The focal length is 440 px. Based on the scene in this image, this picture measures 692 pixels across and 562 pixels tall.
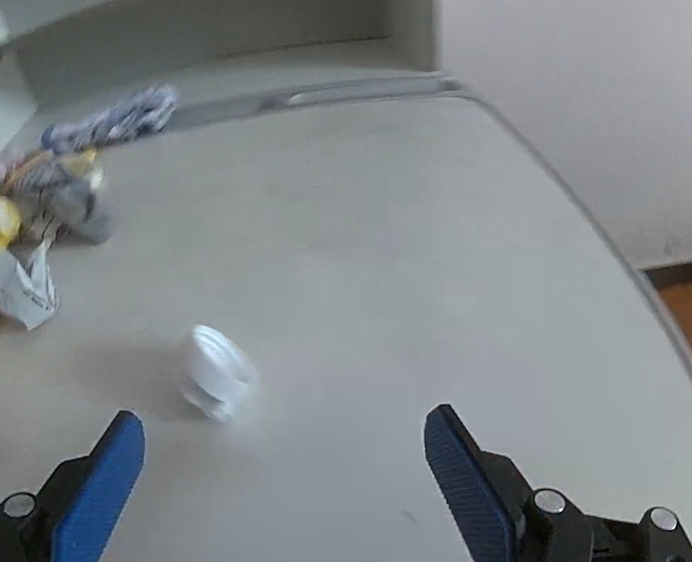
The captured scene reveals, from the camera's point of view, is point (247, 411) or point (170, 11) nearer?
point (247, 411)

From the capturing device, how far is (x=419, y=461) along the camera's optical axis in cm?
15.0

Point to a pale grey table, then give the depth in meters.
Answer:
(355, 236), 0.234 meters

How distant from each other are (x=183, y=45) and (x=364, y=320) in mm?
452

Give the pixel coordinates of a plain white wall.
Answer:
(639, 16)

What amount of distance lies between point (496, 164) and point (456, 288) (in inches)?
4.99

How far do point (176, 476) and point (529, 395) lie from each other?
146 mm

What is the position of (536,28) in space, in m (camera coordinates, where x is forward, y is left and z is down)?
(0.556, -0.313, -0.397)

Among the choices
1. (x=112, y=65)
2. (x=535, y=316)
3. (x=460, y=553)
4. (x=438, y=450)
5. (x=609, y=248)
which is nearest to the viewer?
(x=438, y=450)

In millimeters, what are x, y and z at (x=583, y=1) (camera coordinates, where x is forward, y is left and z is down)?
(515, -400, -449)

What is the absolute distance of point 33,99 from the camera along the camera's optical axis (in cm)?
44.1

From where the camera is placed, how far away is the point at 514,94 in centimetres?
64.2

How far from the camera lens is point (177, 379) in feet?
0.563

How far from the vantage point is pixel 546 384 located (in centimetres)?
16.9

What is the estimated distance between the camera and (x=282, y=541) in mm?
130

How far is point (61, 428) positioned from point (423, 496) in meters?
0.157

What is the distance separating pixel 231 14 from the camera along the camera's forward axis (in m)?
0.441

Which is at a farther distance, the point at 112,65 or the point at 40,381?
the point at 112,65

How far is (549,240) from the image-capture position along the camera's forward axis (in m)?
0.230
